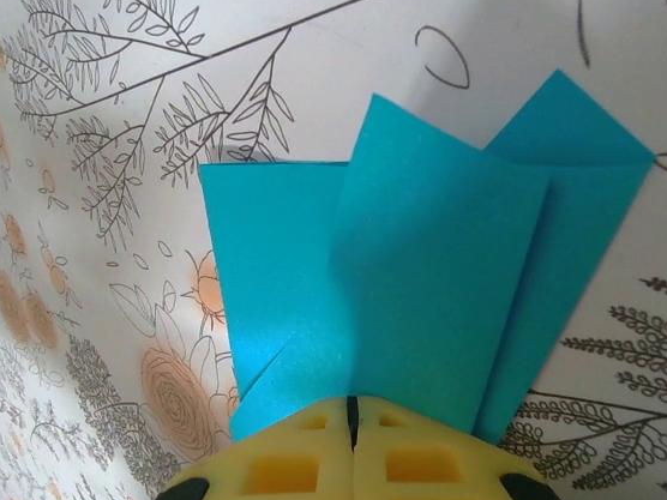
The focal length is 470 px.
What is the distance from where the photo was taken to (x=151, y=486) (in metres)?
0.183

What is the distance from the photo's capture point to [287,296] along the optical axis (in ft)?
0.310

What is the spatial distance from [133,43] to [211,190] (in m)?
0.042

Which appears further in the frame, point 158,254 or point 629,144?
point 158,254

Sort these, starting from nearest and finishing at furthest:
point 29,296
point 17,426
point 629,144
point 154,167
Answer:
point 629,144 < point 154,167 < point 29,296 < point 17,426

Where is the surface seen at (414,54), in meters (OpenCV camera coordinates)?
(0.012, -0.028, 0.066)

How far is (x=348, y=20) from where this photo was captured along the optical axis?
0.234 feet

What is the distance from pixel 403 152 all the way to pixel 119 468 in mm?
199

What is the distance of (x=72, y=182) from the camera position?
0.496 ft

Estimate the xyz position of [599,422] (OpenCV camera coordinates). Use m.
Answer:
(0.037, 0.024, 0.064)

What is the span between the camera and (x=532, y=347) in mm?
66

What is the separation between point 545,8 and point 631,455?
5.9cm

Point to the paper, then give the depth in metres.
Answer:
[440, 267], 0.070 metres

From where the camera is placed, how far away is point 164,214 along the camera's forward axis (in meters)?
0.121

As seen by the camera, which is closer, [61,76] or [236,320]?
[236,320]

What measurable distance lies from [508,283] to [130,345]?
0.441 feet

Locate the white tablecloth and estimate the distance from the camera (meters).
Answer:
(104,52), 0.118 meters

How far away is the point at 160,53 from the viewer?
0.104 meters

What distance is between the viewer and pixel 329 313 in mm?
88
